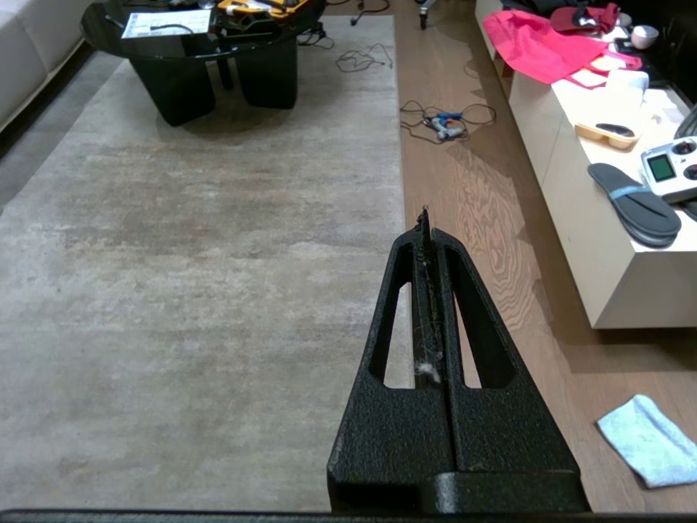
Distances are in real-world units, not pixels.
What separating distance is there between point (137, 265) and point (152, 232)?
0.482ft

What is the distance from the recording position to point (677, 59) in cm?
140.0

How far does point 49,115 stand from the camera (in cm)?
216.8

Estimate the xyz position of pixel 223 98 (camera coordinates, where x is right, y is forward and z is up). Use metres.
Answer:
(-0.566, 2.209, 0.744)

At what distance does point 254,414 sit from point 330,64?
72.00 inches

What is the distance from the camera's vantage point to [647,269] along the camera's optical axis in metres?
0.994

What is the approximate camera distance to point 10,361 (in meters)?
1.337

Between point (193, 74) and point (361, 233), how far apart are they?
102.0 centimetres

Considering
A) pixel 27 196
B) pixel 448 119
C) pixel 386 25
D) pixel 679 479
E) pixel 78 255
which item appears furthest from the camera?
pixel 386 25

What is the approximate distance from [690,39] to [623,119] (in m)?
0.451

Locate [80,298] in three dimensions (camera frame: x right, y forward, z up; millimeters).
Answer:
(-799, 1470, -111)

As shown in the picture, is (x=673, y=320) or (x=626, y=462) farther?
(x=673, y=320)

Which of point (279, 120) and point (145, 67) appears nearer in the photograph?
point (145, 67)

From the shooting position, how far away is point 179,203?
173.7cm

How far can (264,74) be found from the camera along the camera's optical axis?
2.030 m

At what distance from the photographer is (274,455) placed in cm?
111.5

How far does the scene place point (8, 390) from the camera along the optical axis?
4.205 ft
